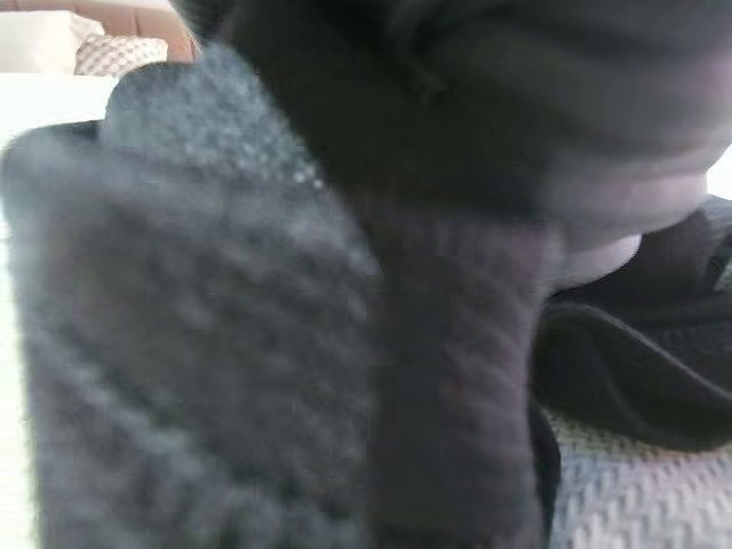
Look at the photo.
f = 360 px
Query: the depth at the spot at <92, 503>?
Result: 6.3 centimetres
Query: Could you estimate how far the spot at <496, 97> is from the camera?
Result: 6.3 centimetres
Query: The spot at <132, 233>: more than 5.8 centimetres from the lens or not? (yes/no)
Result: yes
